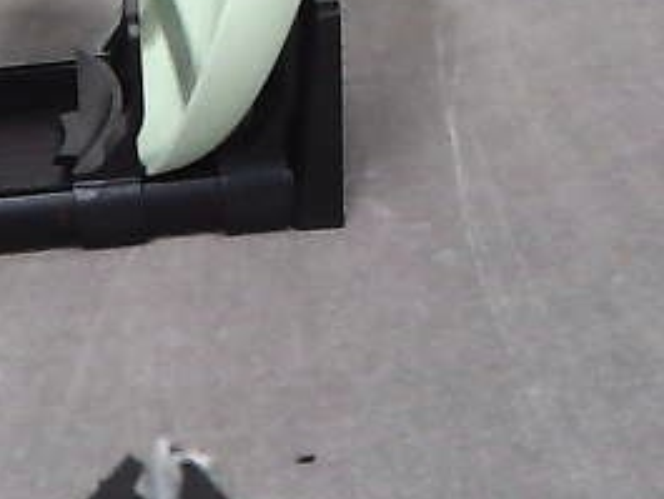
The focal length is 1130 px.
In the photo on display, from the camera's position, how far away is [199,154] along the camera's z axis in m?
0.356

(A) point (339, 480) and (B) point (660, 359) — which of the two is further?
(B) point (660, 359)

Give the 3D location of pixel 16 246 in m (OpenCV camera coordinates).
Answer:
(-0.106, -0.001, 0.372)

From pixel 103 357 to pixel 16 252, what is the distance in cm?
6.8

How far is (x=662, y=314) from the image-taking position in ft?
1.132

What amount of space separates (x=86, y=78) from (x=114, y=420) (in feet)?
0.590

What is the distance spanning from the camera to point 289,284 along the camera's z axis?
1.175 ft

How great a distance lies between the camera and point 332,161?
37.5cm

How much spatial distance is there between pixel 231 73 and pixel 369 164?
0.111 m

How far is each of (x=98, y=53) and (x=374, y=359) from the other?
190 mm

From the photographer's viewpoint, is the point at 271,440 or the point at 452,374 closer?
the point at 271,440

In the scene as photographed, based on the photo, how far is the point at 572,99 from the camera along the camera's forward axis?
45.7 cm

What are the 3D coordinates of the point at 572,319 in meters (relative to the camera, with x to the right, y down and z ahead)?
(0.069, 0.021, 0.343)

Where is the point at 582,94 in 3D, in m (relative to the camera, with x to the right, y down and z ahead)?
(0.096, -0.061, 0.461)

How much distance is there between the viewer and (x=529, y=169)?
1.357ft

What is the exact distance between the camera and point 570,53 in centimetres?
49.1

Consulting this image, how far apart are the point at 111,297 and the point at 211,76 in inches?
3.21

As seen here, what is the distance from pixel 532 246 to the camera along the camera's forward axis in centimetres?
37.4

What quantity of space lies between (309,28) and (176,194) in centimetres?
7.1

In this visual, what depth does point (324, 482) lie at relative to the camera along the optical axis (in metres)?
0.287
